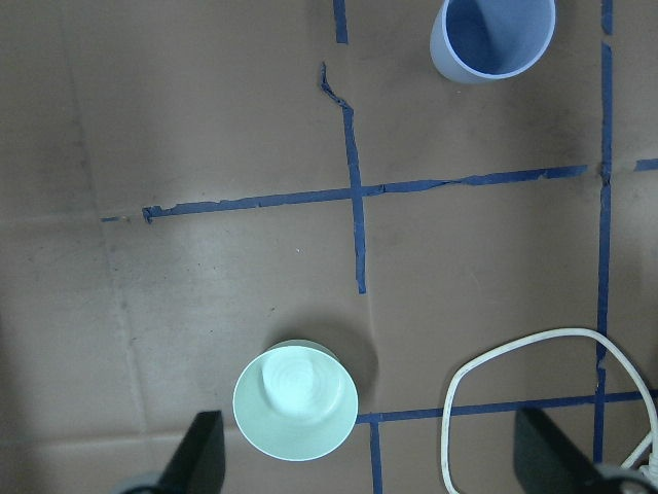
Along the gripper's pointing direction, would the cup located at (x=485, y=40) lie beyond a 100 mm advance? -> yes
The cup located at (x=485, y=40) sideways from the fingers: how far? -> Just about 4.9 in to the right.
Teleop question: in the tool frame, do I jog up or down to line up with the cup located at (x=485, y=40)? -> It's up.
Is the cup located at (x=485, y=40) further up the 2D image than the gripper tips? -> Yes.
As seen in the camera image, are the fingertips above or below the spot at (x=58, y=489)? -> The fingertips appear above the spot at (x=58, y=489) in the camera image.
